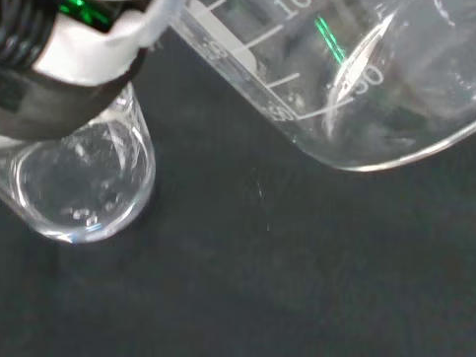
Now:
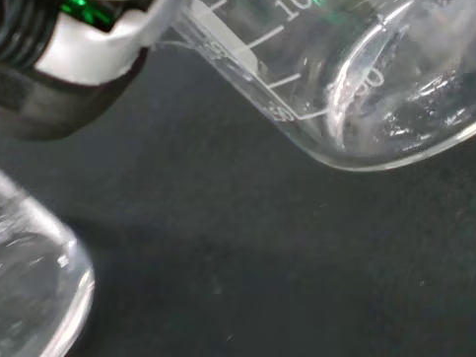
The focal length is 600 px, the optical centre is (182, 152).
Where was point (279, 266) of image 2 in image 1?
[313, 180]
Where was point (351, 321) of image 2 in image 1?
[363, 228]
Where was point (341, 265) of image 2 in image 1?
[360, 188]
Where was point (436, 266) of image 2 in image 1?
[427, 201]
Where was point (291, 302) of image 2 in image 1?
[320, 207]
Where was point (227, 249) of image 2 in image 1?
[271, 159]
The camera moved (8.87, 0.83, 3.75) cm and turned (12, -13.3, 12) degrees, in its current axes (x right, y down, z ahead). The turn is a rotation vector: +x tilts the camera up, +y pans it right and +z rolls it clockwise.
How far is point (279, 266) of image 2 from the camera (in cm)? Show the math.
In image 1: (313, 180)
Lens distortion: small
Corrected for the turn = (313, 180) rotated by (-12, 13.3, -12) degrees = (493, 269)
Disparity in x = 493 - 279 = 214 px
Pixels from centre = 493 - 182 = 311 px
Depth = (focal length · move right - pixels from centre · move ahead) / disparity = (600 · 8.87 - 311 · 3.75) / 214 = (5322 - 1166.25) / 214 = 4155.75 / 214 = 19.4 cm
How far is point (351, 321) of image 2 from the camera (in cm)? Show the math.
In image 1: (363, 228)
Lens distortion: small
Corrected for the turn = (363, 228) rotated by (-12, 13.3, -12) degrees = (571, 314)
Disparity in x = 571 - 351 = 220 px
Pixels from centre = 571 - 182 = 389 px
Depth = (focal length · move right - pixels from centre · move ahead) / disparity = (600 · 8.87 - 389 · 3.75) / 220 = (5322 - 1458.75) / 220 = 3863.25 / 220 = 17.6 cm
